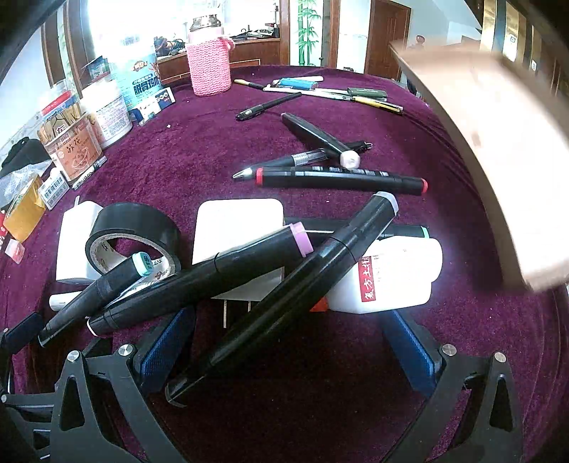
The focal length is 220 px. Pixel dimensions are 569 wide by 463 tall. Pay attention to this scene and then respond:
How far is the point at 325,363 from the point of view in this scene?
0.10m

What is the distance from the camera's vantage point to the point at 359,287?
0.292 ft

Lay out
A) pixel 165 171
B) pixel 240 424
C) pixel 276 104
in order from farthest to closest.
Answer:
1. pixel 276 104
2. pixel 165 171
3. pixel 240 424

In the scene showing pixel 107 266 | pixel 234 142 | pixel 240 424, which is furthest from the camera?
pixel 234 142

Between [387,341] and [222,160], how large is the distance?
0.655ft

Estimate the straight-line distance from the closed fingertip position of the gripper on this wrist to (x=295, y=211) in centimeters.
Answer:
6.4

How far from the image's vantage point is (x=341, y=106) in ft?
0.94

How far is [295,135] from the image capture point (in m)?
0.22

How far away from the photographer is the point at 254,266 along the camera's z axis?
0.08 metres

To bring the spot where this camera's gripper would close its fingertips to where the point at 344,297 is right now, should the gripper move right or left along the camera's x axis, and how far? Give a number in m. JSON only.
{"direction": "right", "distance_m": 0.025}

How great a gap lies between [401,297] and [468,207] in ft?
0.54

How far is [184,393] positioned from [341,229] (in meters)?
0.10

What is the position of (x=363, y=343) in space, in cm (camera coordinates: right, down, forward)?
(4.1, 5.4, 10.2)

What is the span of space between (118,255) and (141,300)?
5.5cm

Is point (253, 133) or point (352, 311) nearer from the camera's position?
point (352, 311)

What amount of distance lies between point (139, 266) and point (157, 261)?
0.03 m

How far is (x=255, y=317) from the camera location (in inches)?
3.29

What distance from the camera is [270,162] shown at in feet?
0.58

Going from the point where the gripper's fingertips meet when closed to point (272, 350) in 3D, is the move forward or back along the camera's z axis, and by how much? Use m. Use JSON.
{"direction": "back", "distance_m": 0.028}

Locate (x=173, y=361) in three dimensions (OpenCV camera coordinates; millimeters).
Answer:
(-50, 54, 78)

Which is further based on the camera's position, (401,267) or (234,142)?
(234,142)

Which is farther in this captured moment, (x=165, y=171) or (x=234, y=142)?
(x=234, y=142)

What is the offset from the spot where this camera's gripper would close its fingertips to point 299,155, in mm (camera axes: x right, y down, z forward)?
(11, -111, 51)

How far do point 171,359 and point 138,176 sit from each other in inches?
7.74

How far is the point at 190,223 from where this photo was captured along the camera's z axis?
0.488ft

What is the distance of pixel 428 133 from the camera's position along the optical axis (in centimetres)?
25.3

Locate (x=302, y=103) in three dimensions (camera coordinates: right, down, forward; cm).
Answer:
(2.6, -21.1, 28.9)
